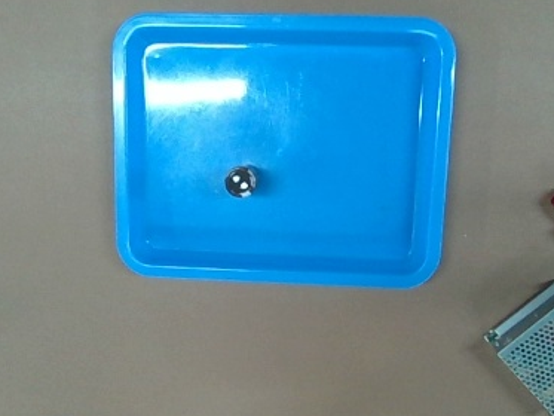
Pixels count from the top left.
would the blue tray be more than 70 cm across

No.

